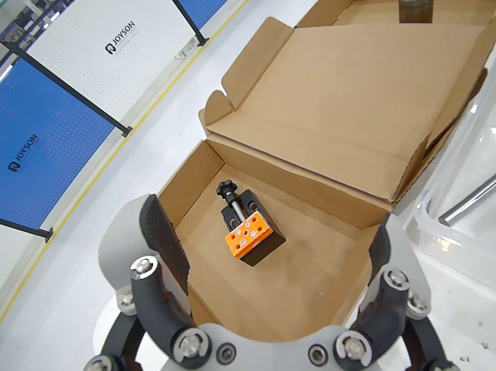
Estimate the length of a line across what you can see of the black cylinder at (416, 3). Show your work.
Actual size ≈ 5.1 cm
Endpoints: (398, 3), (433, 3)
Size in the image = 433 − 398 = 35 px
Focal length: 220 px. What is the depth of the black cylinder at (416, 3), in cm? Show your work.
Depth = focal length × actual size / size in the image = 220 × 5.1 / 35 = 32.1 cm
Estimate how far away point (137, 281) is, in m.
0.07
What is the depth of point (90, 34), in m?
1.75
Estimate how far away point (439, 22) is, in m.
0.35
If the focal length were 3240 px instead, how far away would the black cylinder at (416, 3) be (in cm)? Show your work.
Depth = focal length × actual size / size in the image = 3240 × 5.1 / 35 = 472.1 cm
